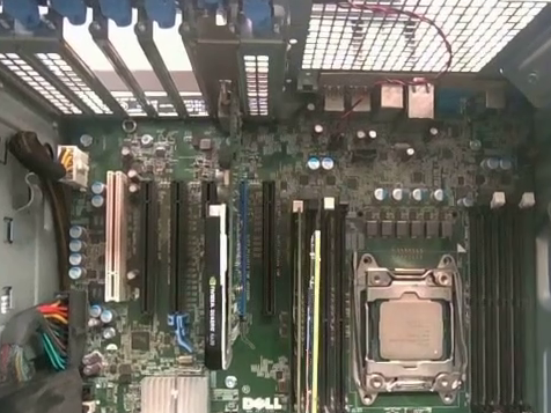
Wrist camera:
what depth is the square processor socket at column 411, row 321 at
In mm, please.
approx. 308 mm
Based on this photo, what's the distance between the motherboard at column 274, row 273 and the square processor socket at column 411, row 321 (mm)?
approx. 97 mm
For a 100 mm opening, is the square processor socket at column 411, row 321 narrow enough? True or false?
true
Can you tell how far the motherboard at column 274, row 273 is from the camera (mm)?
approx. 310 mm
